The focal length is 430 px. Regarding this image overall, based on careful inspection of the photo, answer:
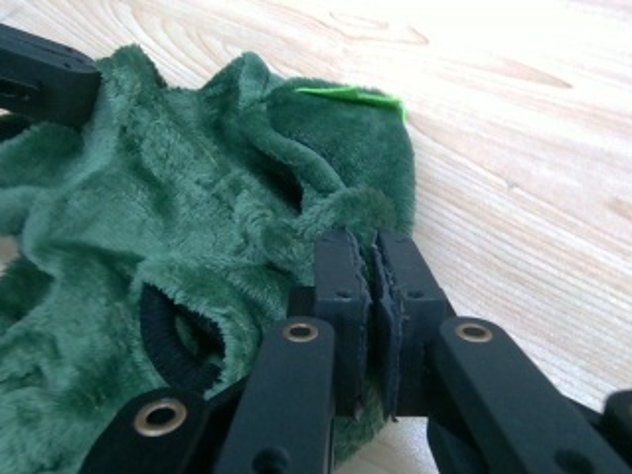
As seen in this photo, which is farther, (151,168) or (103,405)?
(151,168)

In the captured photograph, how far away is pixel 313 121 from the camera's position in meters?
0.158

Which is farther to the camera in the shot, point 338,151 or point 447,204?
point 447,204

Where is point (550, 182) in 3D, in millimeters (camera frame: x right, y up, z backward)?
(92, 21, -167)

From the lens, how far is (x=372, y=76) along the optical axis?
0.212 meters

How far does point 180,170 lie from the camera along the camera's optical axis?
0.146 m

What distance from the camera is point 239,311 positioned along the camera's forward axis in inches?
3.97

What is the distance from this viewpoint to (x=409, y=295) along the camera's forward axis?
0.080 metres

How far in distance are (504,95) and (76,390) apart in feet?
0.663

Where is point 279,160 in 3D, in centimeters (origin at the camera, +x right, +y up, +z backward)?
(-1.2, 2.5, -14.3)

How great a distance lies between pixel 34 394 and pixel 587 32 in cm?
27.0

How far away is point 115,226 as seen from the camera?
14.1 centimetres

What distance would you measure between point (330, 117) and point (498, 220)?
7.5cm

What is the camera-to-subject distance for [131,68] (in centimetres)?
15.7

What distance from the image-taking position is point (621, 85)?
7.31 inches

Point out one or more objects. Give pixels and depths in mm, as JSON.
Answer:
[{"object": "black-trimmed openings", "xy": [176, 342], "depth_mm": 108}, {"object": "bright green tag", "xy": [350, 95], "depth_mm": 157}]

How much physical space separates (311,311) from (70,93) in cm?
12.7

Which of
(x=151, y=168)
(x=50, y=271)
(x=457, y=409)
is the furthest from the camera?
(x=151, y=168)
